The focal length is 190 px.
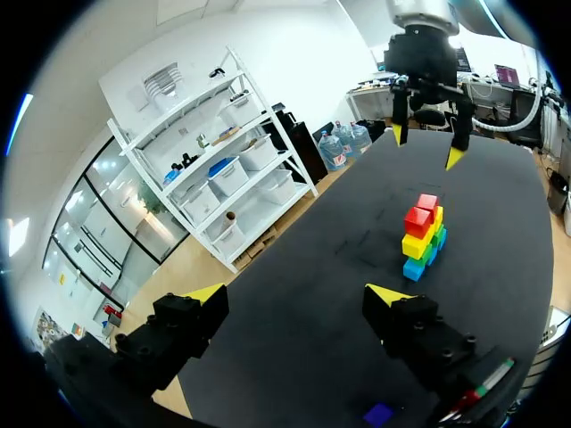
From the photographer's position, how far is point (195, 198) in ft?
4.198

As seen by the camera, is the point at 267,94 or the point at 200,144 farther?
the point at 267,94

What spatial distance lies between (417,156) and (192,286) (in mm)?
2201

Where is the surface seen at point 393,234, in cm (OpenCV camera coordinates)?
(20.7, 3.5, 34.9)

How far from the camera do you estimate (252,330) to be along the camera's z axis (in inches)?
13.01

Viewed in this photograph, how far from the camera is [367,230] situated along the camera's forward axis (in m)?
0.394

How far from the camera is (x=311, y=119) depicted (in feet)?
7.059

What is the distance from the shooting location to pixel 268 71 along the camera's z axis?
168.8 centimetres

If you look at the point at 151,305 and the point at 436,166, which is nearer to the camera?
the point at 436,166

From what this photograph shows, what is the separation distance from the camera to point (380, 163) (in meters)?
0.557

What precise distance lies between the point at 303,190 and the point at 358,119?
163.5 centimetres

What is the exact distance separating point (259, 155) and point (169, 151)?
0.902 metres

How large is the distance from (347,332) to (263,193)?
165.4 cm

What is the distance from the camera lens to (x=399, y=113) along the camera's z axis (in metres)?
0.225

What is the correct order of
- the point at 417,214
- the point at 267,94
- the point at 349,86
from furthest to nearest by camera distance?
the point at 349,86
the point at 267,94
the point at 417,214

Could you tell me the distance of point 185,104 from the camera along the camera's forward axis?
3.569ft

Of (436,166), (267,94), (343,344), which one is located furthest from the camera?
(267,94)

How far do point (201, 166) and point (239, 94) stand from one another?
779 mm

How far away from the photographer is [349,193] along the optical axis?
1.703ft

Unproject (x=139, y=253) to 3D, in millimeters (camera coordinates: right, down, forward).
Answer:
(-2636, 612, 2365)

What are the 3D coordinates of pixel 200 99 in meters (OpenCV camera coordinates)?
(-0.811, -1.026, 1.240)

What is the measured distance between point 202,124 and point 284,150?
859 millimetres
